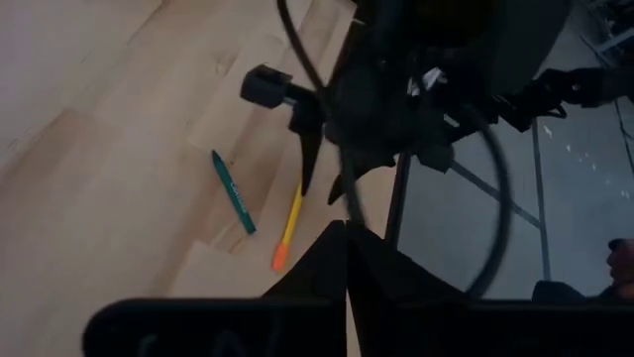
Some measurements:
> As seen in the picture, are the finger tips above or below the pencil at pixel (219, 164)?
Below
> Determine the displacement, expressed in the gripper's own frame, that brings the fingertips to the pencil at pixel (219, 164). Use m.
0.107 left, 0.035 down, 0.200 forward
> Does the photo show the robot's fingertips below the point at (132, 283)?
No
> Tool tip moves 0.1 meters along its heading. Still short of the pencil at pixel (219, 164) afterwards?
Yes
